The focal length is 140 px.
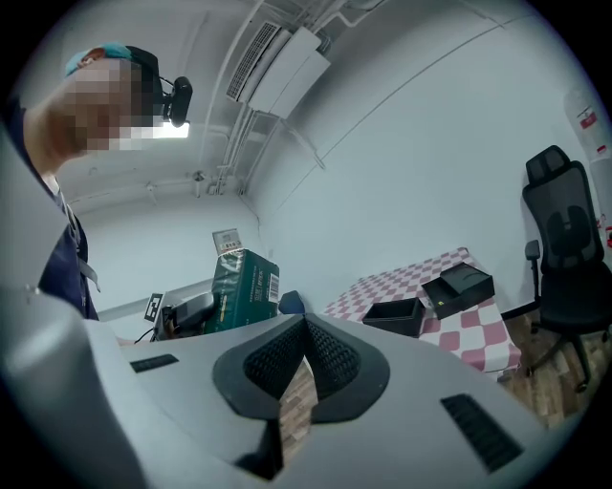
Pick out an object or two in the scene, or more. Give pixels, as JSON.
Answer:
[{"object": "packet", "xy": [243, 290]}]

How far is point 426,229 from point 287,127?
2.027 meters

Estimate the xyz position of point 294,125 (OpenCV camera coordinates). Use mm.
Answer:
(-173, -1660, 1696)

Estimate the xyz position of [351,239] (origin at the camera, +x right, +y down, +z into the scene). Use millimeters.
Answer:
(472, -42, 1471)

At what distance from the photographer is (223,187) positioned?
252.0cm

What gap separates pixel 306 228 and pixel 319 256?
0.411 metres

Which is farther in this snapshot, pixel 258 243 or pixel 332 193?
pixel 258 243

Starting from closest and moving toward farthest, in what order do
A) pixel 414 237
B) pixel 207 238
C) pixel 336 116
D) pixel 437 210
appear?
pixel 437 210 → pixel 414 237 → pixel 336 116 → pixel 207 238

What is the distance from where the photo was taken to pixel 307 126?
1544 mm

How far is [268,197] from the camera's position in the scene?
2.442 m

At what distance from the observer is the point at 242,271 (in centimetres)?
18.9

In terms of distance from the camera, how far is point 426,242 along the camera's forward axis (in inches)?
37.84

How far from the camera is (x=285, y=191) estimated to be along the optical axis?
208.6cm

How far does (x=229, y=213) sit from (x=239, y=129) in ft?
5.017

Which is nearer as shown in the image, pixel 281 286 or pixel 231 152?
pixel 231 152

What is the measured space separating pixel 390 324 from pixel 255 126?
2798mm

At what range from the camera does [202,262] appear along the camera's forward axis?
2.041m

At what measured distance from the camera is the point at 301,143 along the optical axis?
160.4 centimetres
